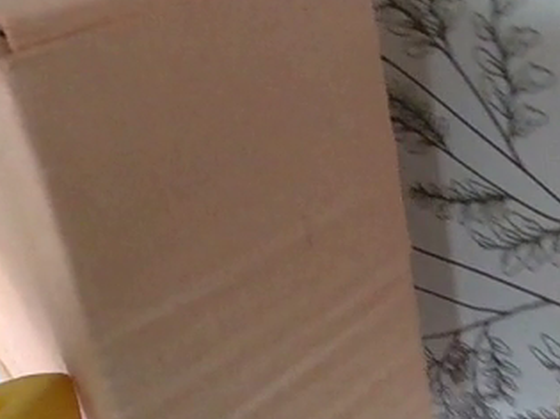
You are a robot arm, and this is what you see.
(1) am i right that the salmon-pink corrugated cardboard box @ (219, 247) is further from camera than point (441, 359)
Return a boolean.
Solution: False
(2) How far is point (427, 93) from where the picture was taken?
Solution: I'd say 9.8 cm.
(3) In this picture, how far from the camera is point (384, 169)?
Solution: Its depth is about 9.3 cm.
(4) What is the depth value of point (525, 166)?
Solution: Around 9.1 cm.
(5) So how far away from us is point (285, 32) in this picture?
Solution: Roughly 7.8 cm from the viewpoint.
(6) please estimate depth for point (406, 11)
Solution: 9.4 cm.
